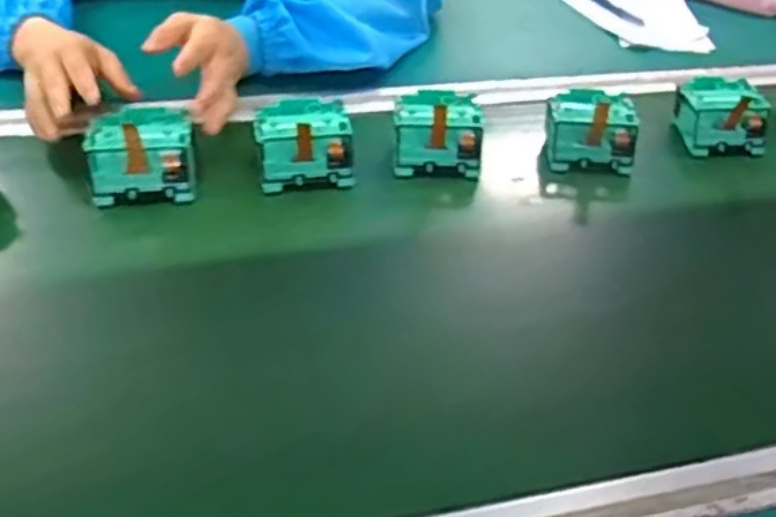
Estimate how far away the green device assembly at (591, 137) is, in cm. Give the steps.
Edge pixels: (544, 130), (639, 130)
Physical size ≈ 8.4 cm
Size in the image = 639 - 544 = 95 px
Focal length ≈ 790 px
Distance from the camera = focal length × physical size / size in the image = 790 × 8.4 / 95 = 69.9 cm
